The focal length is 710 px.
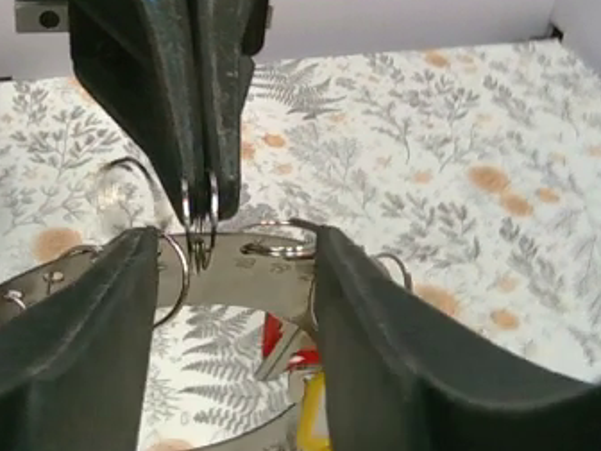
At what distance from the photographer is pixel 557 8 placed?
95.8 centimetres

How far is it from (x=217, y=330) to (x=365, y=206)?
0.194m

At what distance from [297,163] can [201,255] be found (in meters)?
0.527

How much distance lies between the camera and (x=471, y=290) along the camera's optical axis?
0.583 metres

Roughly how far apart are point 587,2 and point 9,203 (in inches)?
29.24

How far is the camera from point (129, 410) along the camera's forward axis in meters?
0.112

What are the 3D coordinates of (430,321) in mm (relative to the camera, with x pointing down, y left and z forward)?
(12, -17, 96)

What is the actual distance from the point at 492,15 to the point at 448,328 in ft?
3.053

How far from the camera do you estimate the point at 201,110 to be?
15.6 cm

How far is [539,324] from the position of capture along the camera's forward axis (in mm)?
565

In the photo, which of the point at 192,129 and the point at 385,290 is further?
the point at 192,129

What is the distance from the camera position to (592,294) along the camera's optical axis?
59.6 centimetres

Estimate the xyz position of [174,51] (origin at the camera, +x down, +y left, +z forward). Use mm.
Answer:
(-39, 28, 153)

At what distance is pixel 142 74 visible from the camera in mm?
171

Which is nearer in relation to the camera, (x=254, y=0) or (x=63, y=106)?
(x=254, y=0)

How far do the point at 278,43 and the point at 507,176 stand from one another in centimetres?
33.7

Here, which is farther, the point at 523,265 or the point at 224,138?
the point at 523,265

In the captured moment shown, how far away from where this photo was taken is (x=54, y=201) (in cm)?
60.0

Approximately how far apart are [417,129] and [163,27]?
611 mm

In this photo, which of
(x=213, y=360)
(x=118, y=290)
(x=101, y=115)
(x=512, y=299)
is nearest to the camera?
(x=118, y=290)

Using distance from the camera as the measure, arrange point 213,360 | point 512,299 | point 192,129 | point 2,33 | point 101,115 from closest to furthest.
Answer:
point 192,129, point 213,360, point 512,299, point 101,115, point 2,33

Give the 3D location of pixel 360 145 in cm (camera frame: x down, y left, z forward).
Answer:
(-8.1, -5.9, 71.0)

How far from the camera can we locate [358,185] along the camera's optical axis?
2.178 ft
